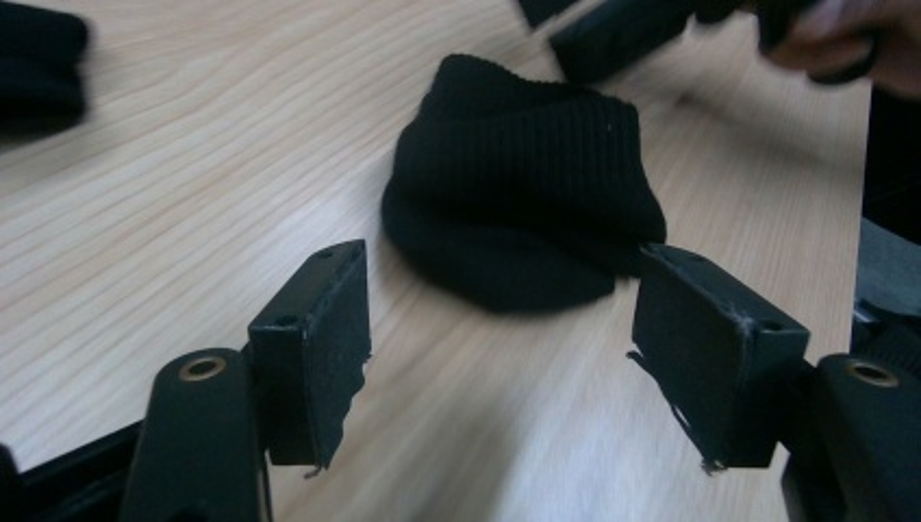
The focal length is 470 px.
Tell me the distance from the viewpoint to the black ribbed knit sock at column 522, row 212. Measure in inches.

About 5.9 in from the camera.

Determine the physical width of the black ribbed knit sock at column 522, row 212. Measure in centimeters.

Roughly 8.9 cm.

